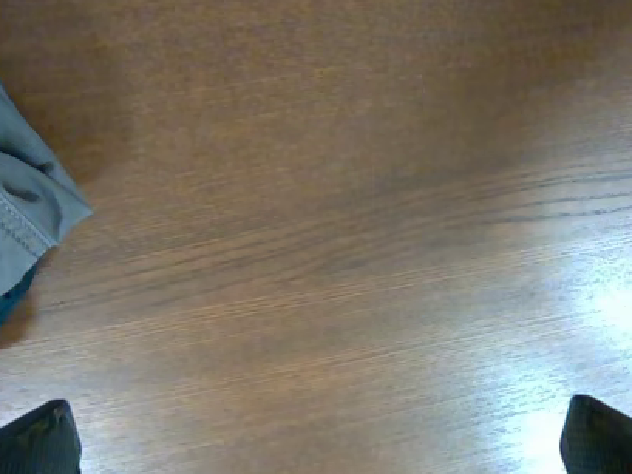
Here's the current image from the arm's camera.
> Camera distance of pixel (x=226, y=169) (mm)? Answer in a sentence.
By my estimate, pixel (x=226, y=169) is 286mm from the camera.
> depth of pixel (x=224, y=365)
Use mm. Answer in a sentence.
The distance between the camera and pixel (x=224, y=365) comes out to 313mm.
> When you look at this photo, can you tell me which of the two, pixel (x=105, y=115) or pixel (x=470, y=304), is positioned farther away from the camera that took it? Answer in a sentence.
Between pixel (x=105, y=115) and pixel (x=470, y=304), the object deeper in the scene is pixel (x=470, y=304).
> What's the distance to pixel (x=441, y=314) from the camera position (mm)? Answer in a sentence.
Pixel (x=441, y=314) appears at a camera distance of 322mm.
